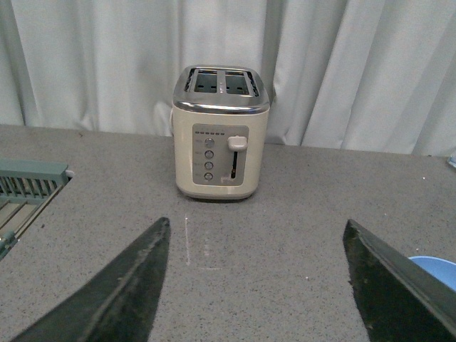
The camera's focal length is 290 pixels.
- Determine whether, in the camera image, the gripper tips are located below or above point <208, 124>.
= below
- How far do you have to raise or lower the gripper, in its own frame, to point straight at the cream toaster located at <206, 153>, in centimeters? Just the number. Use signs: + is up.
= -12.6
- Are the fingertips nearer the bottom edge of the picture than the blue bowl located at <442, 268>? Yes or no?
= no
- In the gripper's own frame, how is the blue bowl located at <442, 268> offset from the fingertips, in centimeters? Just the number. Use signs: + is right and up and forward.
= (26.3, -21.5, 17.1)
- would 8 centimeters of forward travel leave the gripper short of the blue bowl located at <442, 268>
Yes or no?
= yes
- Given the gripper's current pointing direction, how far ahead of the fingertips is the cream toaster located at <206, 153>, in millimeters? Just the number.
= 323
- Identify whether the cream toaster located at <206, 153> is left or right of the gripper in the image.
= left
